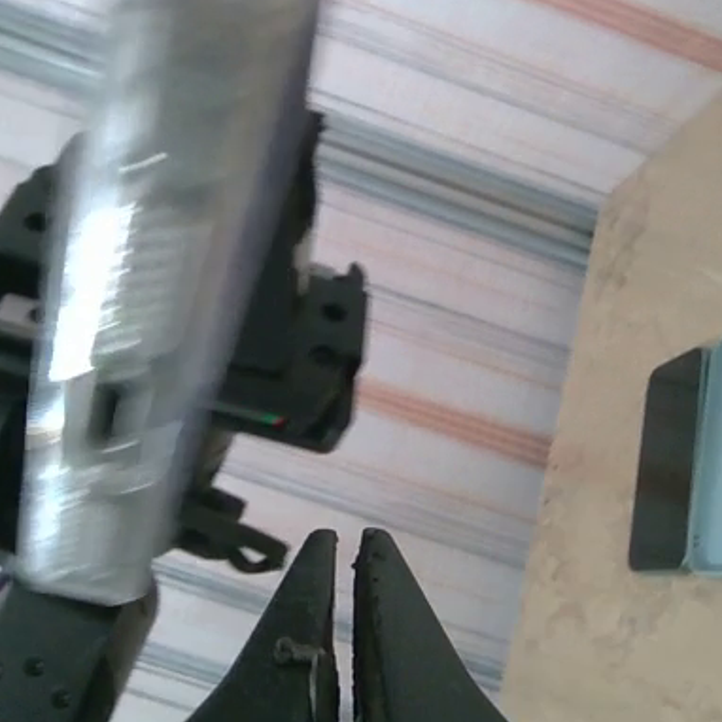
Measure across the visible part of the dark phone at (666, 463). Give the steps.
True size ≈ 14.6 cm
Endpoints: (655, 571), (677, 357)
Size in pixels = √((677 − 655)² + (571 − 357)²) = 215 px
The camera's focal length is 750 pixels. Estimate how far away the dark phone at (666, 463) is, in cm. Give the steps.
Depth = focal length × true size / size in pixels = 750 × 14.6 / 215 = 50.9 cm
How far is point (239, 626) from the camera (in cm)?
69.8
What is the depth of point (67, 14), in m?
0.79
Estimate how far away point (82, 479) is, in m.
0.06
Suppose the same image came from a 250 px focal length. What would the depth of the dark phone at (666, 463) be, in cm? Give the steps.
Depth = focal length × true size / size in pixels = 250 × 14.6 / 215 = 17.0 cm
